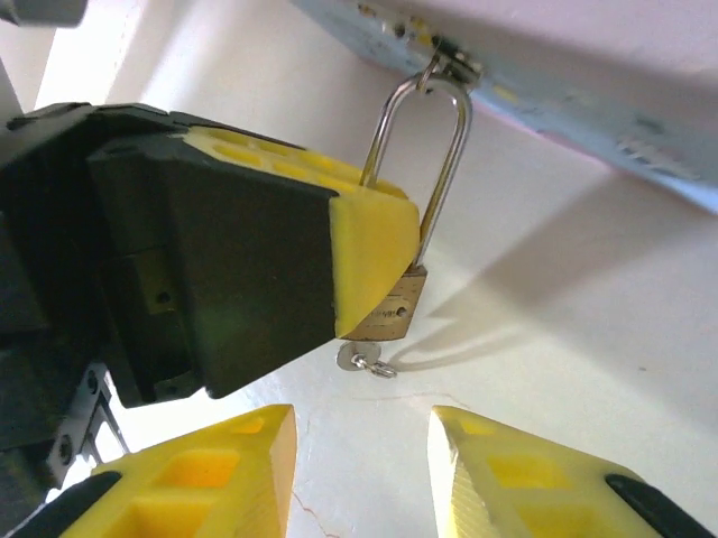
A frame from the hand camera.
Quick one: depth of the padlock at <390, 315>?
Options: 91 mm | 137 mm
137 mm

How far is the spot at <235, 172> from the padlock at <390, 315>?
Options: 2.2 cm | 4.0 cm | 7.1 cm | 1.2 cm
7.1 cm

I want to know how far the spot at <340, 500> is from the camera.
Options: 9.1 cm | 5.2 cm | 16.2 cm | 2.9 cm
16.2 cm

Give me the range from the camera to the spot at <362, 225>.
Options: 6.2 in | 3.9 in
3.9 in

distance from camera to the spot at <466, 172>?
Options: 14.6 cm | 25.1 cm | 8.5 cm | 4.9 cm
14.6 cm

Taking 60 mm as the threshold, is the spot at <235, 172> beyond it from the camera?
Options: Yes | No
Yes

